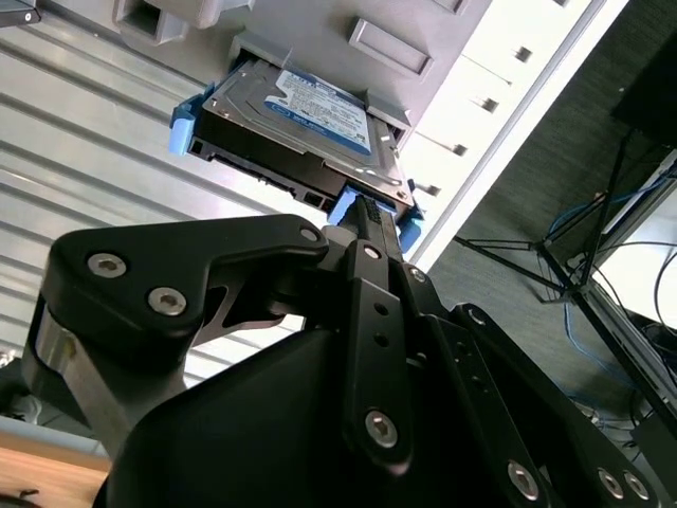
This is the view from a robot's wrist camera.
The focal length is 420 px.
[request] Guess how far the spot at pixel (x=321, y=246) is from the lens.
[reply] 11.2 cm.
[request] Give me the range from the camera to the spot at pixel (x=314, y=220).
[reply] 37.3 cm.
[request] I'd like to know the distance between the spot at pixel (x=615, y=177) and the spot at pixel (x=324, y=185).
[reply] 120.3 cm.
[request] How far is the spot at pixel (x=255, y=348) beyond the spot at pixel (x=325, y=348) as seen from the camera?
[reply] 37.0 cm.
[request] What is the depth value of the spot at pixel (x=615, y=177)?
[reply] 111.1 cm.
